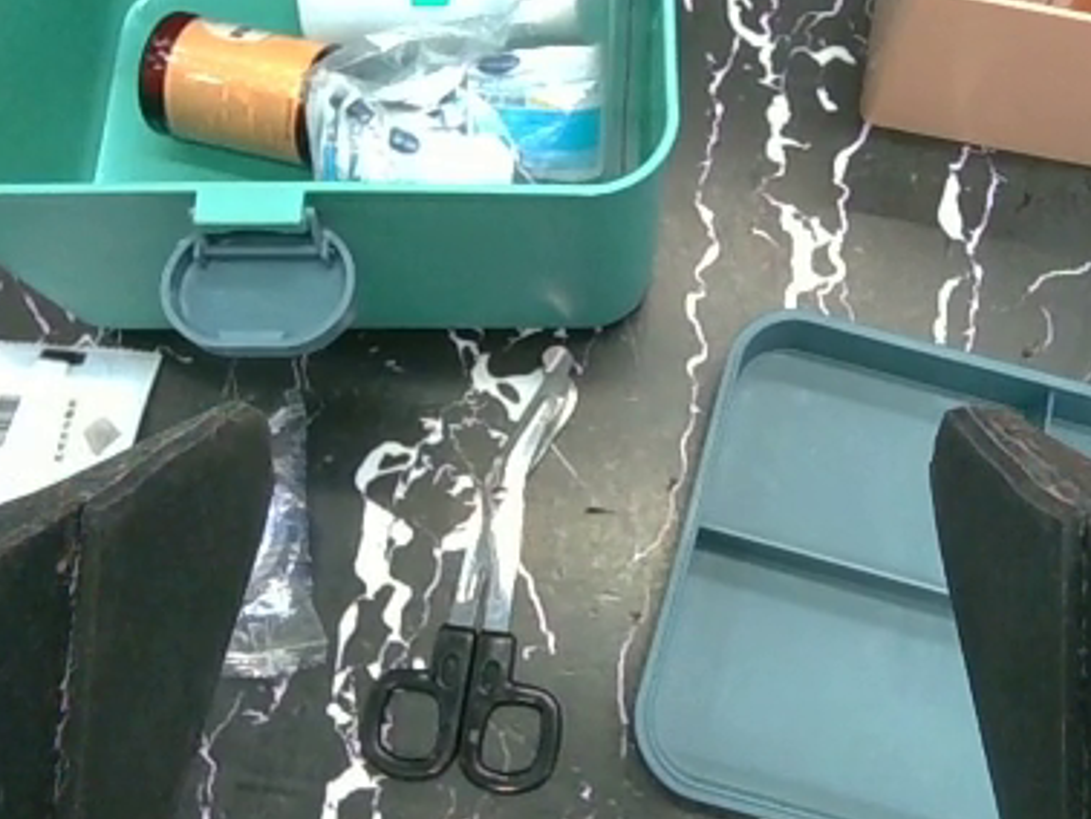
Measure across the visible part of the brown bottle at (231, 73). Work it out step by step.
Actual size ≈ 4.2 cm
Edge pixels: (216, 146), (241, 27)
Apparent size = √((241 − 216)² + (146 − 27)²) = 122 px
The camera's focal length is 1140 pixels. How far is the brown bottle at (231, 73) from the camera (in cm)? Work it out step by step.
Depth = focal length × actual size / apparent size = 1140 × 4.2 / 122 = 39.2 cm
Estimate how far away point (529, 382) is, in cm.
39.8
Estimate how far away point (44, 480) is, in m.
0.376
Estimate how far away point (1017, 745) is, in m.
0.118
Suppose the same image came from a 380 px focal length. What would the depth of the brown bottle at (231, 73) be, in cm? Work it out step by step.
Depth = focal length × actual size / apparent size = 380 × 4.2 / 122 = 13.1 cm
